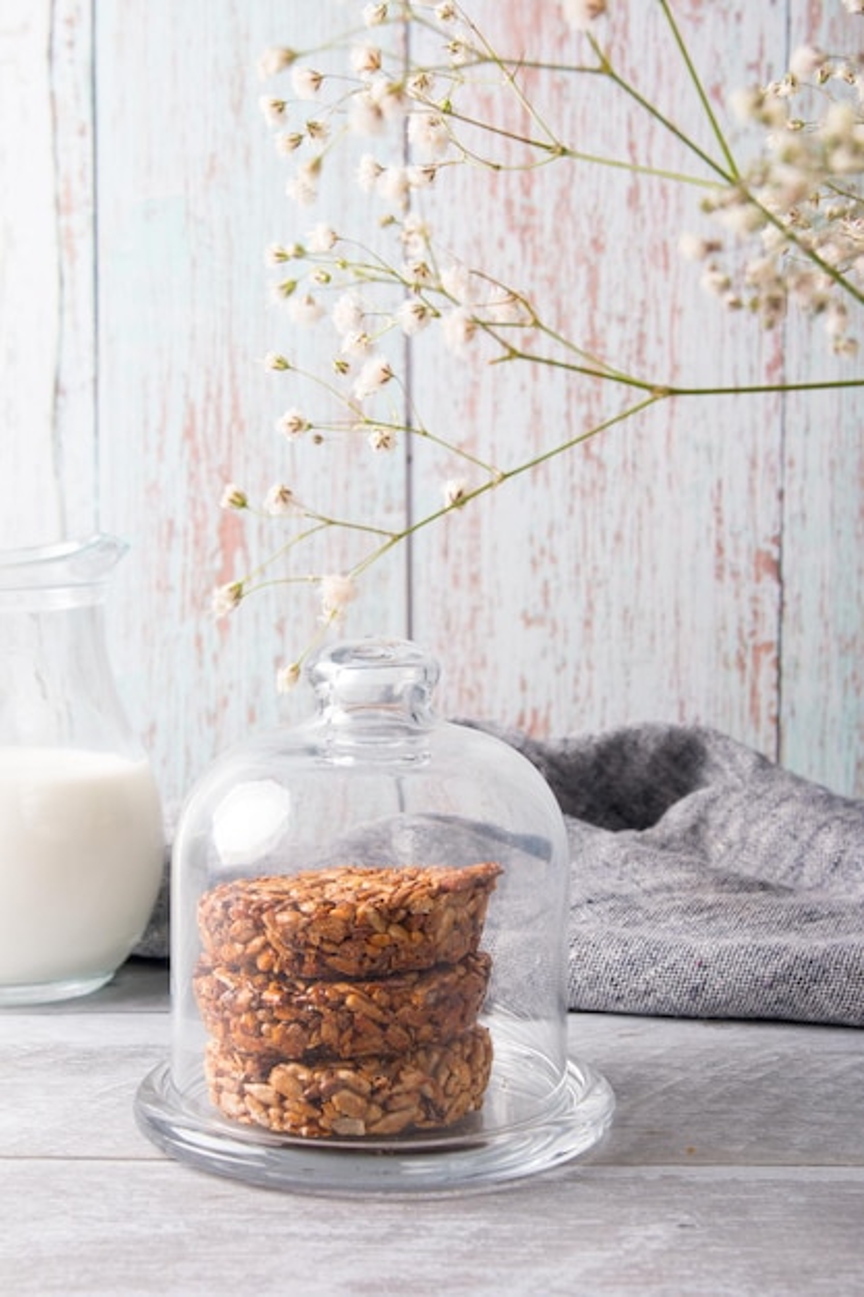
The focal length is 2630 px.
In the real world, how wide is the stack of cookie at pixel (347, 999) (mm)? Leave out the unit.
Answer:
73
Exceeds 200 millimetres in width: the glass cloche at pixel (373, 952)? (yes/no)
Answer:
No.
What length does the glass cloche at pixel (373, 952) have (mm)? Leave out the unit.
Answer:
143
How long do you think the oat cookie at pixel (347, 920) is (mm)? Leave out the unit.
Answer:
72
How long is the glass plate base at pixel (384, 1161) at its longest point (mm)? Leave out the unit.
Answer:
110
Length of the straight line joining the glass cloche at pixel (373, 952) and the stack of cookie at pixel (347, 999) (mm)? Leave out the unit.
Answer:
14
